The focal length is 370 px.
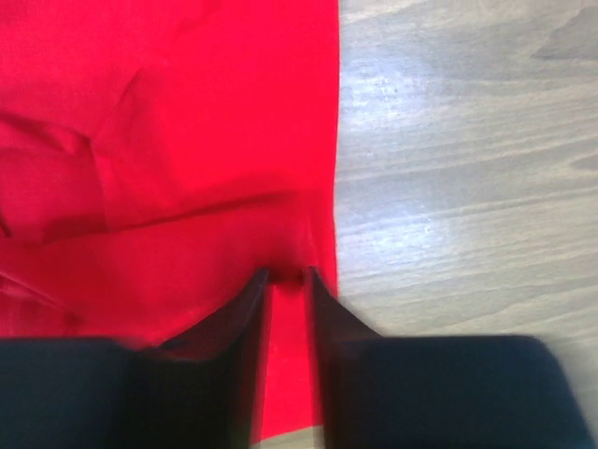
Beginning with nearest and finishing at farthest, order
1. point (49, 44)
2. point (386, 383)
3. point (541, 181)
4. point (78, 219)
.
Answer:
point (386, 383) < point (49, 44) < point (78, 219) < point (541, 181)

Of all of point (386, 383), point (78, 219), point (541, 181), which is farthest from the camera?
point (541, 181)

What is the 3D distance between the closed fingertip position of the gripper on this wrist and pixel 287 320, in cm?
5.4

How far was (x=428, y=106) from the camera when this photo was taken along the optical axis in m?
0.180

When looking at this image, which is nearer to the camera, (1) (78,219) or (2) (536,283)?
(1) (78,219)

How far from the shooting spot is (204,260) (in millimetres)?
175

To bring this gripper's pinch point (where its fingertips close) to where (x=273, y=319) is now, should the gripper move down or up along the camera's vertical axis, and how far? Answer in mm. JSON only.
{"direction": "down", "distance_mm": 29}

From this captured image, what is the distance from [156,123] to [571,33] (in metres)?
0.203

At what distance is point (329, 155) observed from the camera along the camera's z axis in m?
0.176

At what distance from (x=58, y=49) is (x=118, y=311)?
11.8cm

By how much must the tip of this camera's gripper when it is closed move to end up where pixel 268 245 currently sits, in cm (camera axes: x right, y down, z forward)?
(-1.0, -1.0, 2.8)

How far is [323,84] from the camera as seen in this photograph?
16.5 cm

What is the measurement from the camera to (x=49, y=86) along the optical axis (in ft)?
0.505

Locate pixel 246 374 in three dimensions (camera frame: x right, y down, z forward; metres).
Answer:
(-0.012, 0.032, 0.079)

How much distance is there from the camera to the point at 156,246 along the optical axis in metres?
0.173

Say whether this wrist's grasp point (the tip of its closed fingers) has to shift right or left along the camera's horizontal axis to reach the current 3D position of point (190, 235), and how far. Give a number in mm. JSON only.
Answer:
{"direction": "left", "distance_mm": 47}

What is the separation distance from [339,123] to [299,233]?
57mm

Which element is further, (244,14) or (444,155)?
(444,155)

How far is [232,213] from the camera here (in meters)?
0.176

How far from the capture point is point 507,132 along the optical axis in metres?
0.189

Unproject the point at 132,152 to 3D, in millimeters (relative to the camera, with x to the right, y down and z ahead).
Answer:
(-76, -33, 163)

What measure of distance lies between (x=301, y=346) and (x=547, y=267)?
15.3 centimetres

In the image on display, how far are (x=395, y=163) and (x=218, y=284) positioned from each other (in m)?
0.107

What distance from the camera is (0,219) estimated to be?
16.9 centimetres

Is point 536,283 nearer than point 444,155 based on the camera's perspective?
No

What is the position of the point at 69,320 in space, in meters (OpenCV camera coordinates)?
(-0.113, 0.046, 0.178)

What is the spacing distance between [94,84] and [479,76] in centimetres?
17.8
